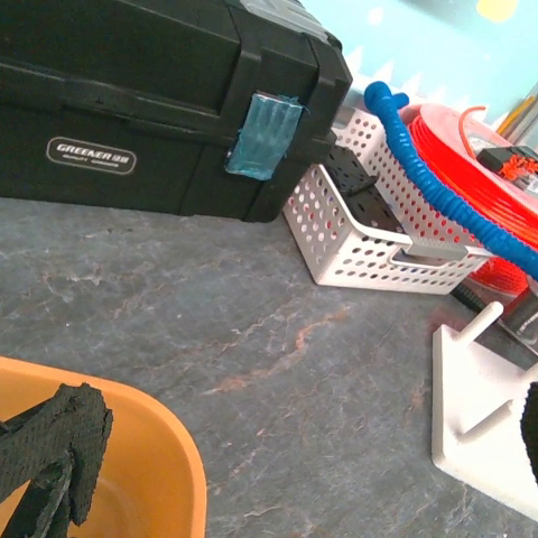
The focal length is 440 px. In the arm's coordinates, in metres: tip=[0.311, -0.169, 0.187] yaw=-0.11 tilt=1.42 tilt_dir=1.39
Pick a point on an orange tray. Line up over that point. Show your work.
Orange tray: at (149, 495)
Going straight down, the gripper lands: below the image
Offset right in the image ≈ -0.024 m
Offset up in the image ≈ 0.050 m
Image right, in the arm's axes = (cos(yaw), sin(yaw)) = (cos(-0.11), sin(-0.11)) = (0.994, -0.110)
Image up, in the arm's axes = (-sin(yaw), cos(yaw)) = (0.110, 0.994)
Move = offset right × image right + offset up × image up = -0.024 × (0.994, -0.110) + 0.050 × (0.110, 0.994) = (-0.018, 0.052) m
Goal = tip + move = (0.311, -0.169) + (-0.018, 0.052) = (0.293, -0.117) m
Length of the move = √((-0.018)² + 0.052²) = 0.055 m
Lined up before moving (within 0.02 m)? 0.055 ≥ 0.02, so no
